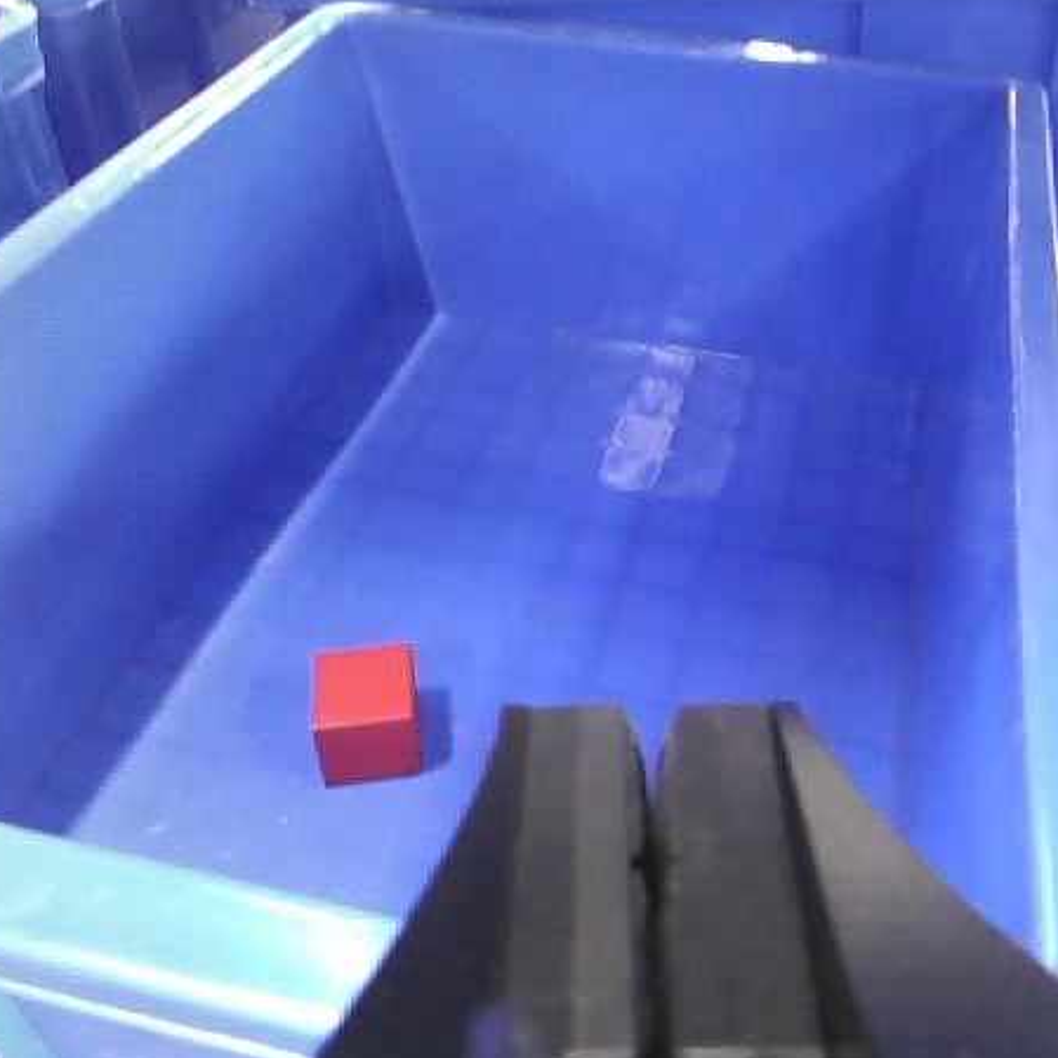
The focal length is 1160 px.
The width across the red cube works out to 3.6 cm.
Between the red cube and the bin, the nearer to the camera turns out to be the bin.
